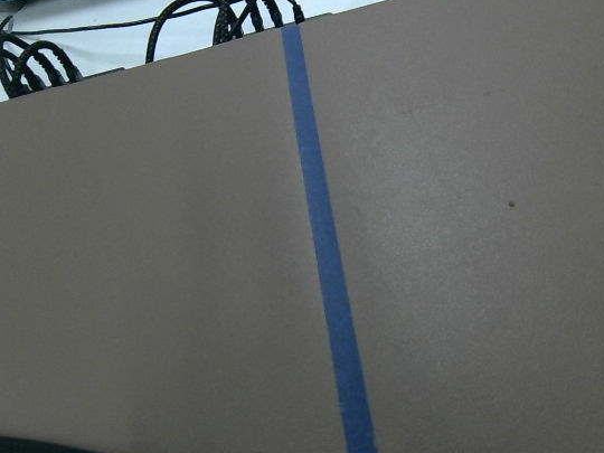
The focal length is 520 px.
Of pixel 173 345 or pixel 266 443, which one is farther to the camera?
pixel 173 345

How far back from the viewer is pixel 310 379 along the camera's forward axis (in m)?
0.192

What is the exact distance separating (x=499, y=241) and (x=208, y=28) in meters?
0.348

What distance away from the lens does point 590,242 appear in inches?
7.72

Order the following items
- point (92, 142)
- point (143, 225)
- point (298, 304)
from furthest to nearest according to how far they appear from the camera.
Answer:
point (92, 142), point (143, 225), point (298, 304)

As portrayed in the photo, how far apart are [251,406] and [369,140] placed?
12.7cm

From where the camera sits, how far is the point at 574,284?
0.189 meters

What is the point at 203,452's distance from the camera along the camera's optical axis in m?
0.187

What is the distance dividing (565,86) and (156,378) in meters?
0.217

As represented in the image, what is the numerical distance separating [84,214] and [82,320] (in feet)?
0.182

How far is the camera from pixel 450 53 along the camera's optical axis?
0.255m

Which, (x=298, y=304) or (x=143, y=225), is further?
(x=143, y=225)

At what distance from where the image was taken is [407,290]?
0.201 meters

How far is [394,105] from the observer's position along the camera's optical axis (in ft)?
0.808

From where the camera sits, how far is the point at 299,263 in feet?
0.708

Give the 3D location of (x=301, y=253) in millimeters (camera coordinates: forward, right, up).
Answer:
(218, 0, -11)

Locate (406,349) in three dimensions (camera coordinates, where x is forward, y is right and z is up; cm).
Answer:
(19.0, 3.9, -4.5)

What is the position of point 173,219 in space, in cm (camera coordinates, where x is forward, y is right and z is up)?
(23.9, -5.9, 0.3)

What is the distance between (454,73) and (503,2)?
0.053 metres

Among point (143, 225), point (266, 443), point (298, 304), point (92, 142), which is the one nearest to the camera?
point (266, 443)

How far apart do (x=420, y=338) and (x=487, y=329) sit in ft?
0.080

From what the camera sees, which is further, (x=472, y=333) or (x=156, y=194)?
(x=156, y=194)

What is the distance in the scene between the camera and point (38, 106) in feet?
0.969
